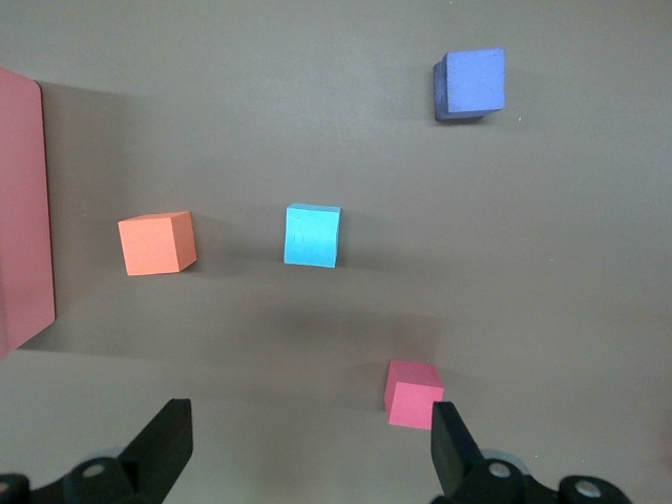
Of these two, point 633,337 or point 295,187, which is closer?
point 295,187

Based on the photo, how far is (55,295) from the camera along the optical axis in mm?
523

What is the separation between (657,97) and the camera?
1.539 ft

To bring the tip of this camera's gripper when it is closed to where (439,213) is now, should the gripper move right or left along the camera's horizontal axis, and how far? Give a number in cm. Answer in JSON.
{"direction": "right", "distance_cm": 13.3}

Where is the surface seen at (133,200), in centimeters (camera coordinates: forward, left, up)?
(49.6, 25.2, 6.9)

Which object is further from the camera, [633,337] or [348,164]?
[633,337]

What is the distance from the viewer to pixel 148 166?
487 millimetres

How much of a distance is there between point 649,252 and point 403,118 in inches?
13.99

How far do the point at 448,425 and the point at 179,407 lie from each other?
94 mm

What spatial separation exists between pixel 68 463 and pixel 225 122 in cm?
53.0

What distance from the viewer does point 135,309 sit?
1.729 ft

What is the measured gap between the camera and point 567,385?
1.808 ft

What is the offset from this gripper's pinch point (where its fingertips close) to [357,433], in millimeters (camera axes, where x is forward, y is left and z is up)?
(403, -36, -185)

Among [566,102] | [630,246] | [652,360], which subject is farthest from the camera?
[652,360]

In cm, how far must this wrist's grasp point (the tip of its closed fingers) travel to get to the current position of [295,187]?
36.2

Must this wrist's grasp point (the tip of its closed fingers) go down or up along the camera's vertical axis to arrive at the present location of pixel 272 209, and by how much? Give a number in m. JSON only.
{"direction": "up", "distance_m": 0.120}

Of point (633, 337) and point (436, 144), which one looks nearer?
point (436, 144)

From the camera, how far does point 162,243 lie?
17.64 inches

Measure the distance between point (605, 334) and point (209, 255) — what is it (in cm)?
52.7

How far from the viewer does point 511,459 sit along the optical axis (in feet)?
1.889

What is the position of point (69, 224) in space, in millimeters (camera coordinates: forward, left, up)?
(502, 336, 40)

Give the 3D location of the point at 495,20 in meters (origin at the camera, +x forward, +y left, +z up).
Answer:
(0.451, -0.174, 0.264)

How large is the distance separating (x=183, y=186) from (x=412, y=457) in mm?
480

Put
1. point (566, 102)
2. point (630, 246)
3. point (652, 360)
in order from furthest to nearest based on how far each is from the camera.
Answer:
point (652, 360) → point (630, 246) → point (566, 102)

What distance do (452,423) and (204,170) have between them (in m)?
0.438

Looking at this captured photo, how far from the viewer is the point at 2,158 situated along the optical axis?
413 mm

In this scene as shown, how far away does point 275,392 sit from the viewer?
55.3 cm
